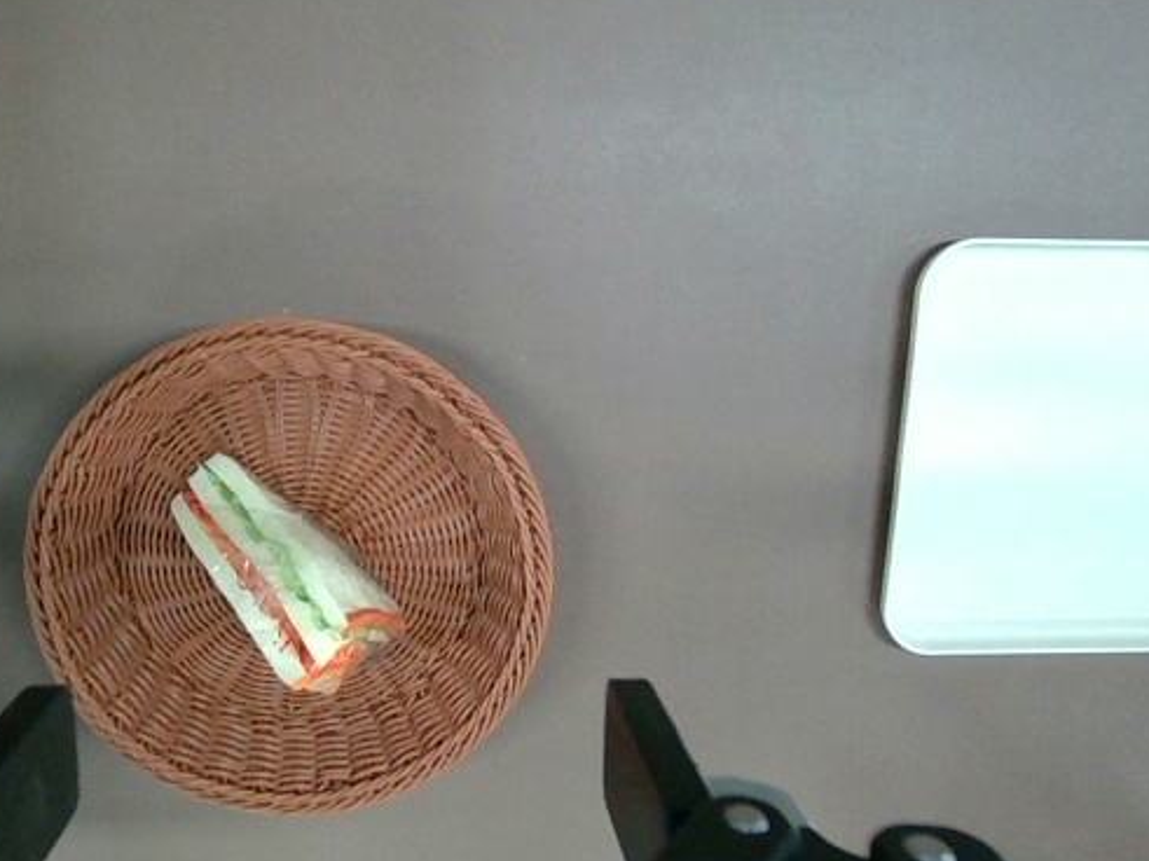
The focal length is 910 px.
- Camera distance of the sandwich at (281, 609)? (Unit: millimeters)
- Close to 456 mm.
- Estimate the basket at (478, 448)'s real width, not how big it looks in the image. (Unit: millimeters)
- 294 mm, roughly.
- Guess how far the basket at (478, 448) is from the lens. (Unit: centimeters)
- 50.0 cm from the camera.
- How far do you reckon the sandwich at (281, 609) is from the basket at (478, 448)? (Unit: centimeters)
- About 13.5 cm.
